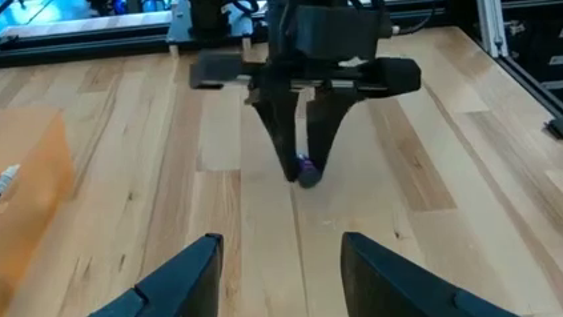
1. If I'm looking through this camera, how far away is the spot at pixel x=236, y=243 (cm)? Number only.
33.7
2. If I'm looking through this camera, how far away is the spot at pixel x=45, y=55 (cm)? Number only.
62.8
3. If I'm looking through this camera, how far away is the spot at pixel x=132, y=55 (cm)? Number only.
63.7
4. If I'm looking through this camera, how far away is the spot at pixel x=513, y=145 (cm)? Number only.
42.6
5. If I'm looking through this camera, how far away is the spot at pixel x=340, y=189 (cm)? Number only.
38.3
